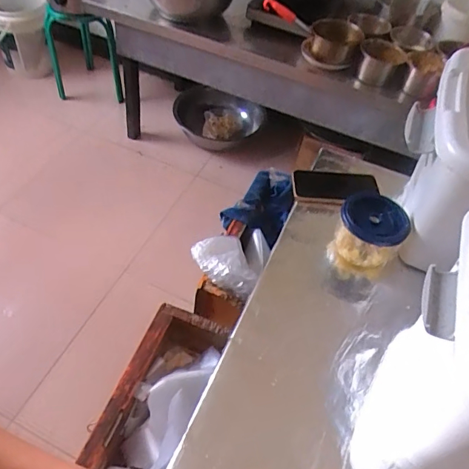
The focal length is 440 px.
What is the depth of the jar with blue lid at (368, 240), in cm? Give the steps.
Opposite edges: (368, 191), (368, 278)
Actual span ≈ 13.9 cm
Apparent span = 278 − 191 = 87 px
Depth = focal length × actual span / apparent span = 440 × 13.9 / 87 = 70.3 cm
